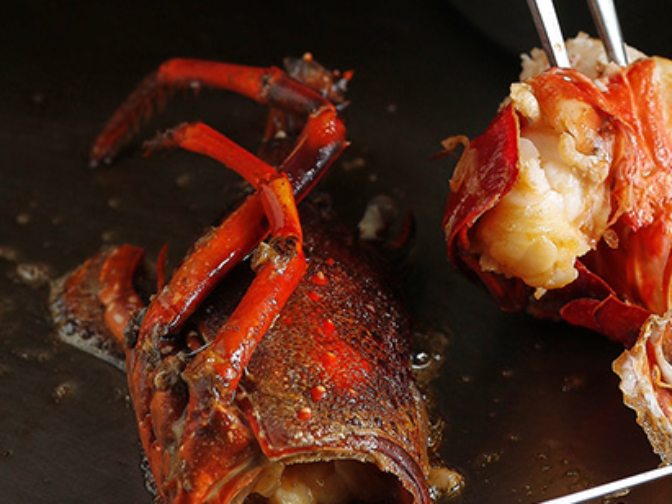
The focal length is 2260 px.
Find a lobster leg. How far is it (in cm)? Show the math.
Position in the image: (242, 241)
Endpoints: (193, 375), (324, 103)
Span in the image = √((324 - 193)² + (375 - 103)²) = 302 px
Real span ≈ 6.5 cm
Depth = focal length × real span / span in the image = 2260 × 6.5 / 302 = 48.6 cm
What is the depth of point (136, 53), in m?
0.614
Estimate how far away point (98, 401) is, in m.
0.515
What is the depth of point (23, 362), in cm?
52.3
